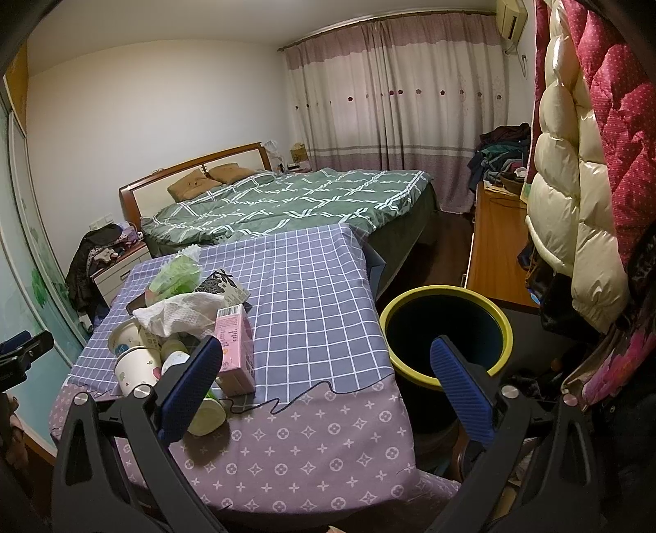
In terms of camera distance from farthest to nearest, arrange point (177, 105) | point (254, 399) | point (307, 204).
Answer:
point (177, 105), point (307, 204), point (254, 399)

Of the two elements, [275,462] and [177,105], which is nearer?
[275,462]

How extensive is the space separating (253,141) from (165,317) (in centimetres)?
327.0

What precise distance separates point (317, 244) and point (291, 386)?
35.2 centimetres

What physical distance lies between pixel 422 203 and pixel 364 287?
1613 millimetres

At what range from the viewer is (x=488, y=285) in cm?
62.5

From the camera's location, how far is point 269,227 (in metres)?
1.249

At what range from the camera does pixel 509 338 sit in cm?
31.5

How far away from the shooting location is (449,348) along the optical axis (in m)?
0.091

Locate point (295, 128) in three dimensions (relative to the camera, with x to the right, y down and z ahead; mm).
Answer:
(-442, -2099, 3335)

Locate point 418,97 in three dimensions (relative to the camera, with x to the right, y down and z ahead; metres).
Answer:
(1.078, -1.985, 2.282)

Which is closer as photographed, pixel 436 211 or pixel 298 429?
pixel 298 429

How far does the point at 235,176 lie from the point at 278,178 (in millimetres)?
472

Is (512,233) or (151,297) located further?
(512,233)

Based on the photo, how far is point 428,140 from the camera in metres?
2.492

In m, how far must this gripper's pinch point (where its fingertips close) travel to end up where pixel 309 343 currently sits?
0.209

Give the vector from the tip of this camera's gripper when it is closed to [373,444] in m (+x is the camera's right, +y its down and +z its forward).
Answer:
(0.044, 0.129, 0.063)

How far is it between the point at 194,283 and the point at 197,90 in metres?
2.940

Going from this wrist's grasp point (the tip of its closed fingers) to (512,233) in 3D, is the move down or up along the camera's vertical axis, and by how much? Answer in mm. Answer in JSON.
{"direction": "up", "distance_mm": 190}

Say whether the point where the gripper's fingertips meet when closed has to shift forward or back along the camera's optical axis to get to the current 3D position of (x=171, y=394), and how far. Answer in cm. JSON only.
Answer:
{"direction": "back", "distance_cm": 6.2}

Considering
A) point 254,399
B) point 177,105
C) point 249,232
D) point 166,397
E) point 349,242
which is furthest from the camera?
point 177,105

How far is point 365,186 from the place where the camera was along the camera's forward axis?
1727 mm

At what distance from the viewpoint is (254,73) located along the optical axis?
2587 mm

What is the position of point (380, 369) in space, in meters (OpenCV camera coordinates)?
(0.062, 0.114, 0.264)

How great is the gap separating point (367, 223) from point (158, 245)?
158.8 centimetres

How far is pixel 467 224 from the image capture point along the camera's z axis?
8.009 feet

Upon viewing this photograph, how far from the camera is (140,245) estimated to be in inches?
68.63
